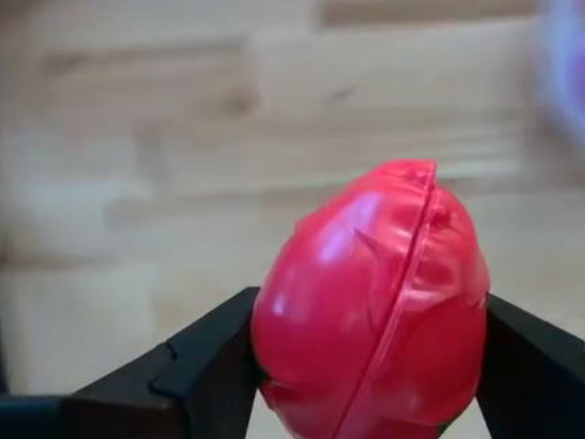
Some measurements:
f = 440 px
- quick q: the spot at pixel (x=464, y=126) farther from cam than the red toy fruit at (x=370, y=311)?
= yes
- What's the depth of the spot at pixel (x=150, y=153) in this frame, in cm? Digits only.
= 27.6
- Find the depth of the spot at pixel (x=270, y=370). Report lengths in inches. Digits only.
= 3.4
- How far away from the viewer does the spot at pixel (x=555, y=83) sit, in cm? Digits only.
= 23.1
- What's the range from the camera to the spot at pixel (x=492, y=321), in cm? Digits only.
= 8.4
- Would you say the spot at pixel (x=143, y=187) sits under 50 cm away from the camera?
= yes
